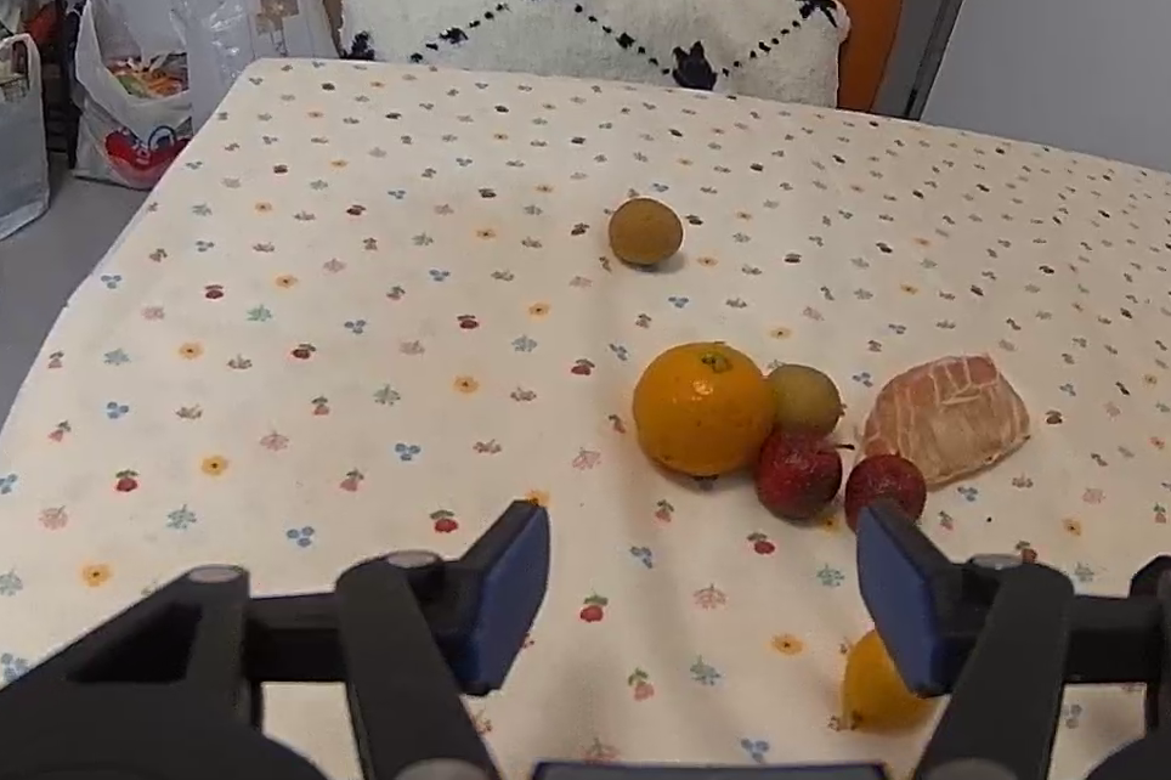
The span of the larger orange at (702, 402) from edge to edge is 4.0 centimeters.
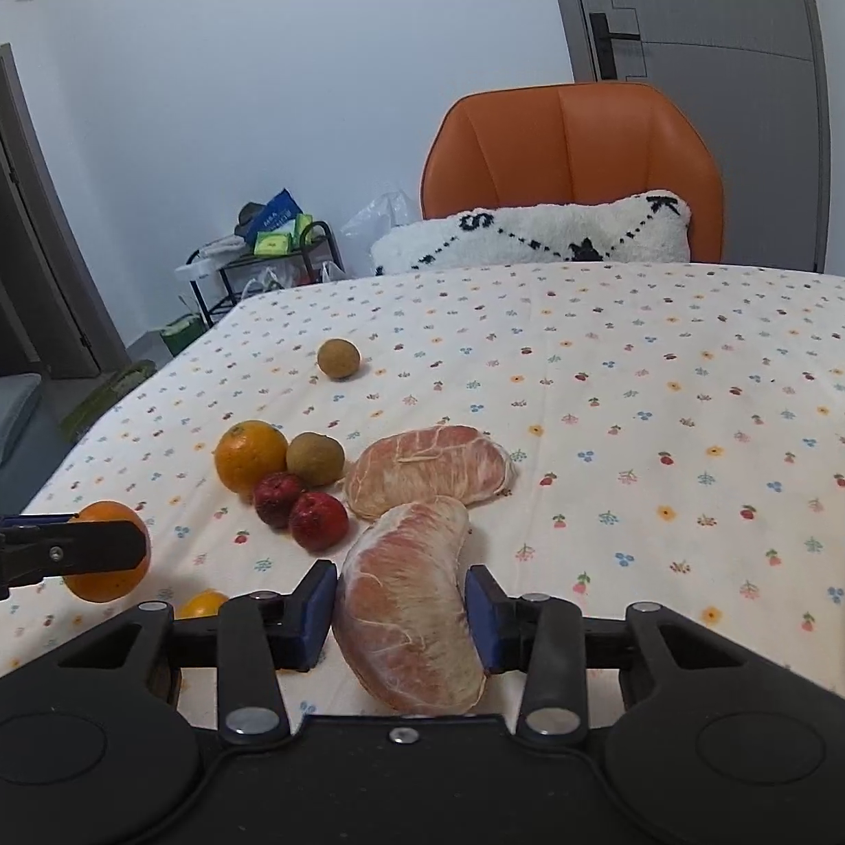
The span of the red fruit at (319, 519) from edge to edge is 2.5 centimeters.
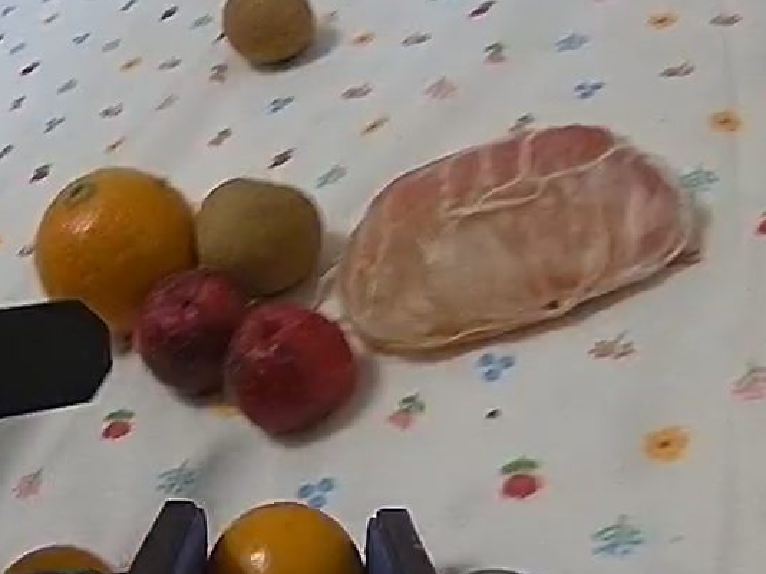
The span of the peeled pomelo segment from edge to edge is 3.7 centimeters.
